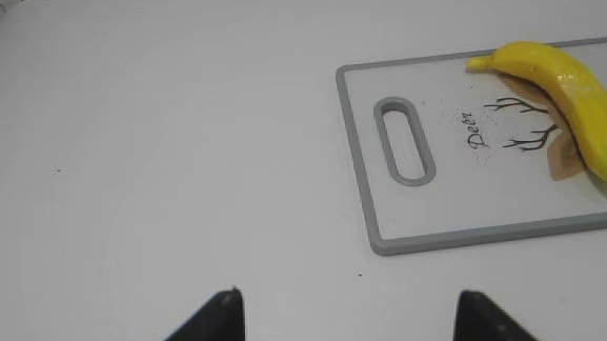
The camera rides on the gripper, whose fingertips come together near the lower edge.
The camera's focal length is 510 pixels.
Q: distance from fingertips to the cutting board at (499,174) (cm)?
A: 34.3 centimetres in a straight line.
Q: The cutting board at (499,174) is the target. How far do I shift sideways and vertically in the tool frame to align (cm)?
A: It's 12.9 centimetres to the right and 6.5 centimetres down in the gripper's frame.
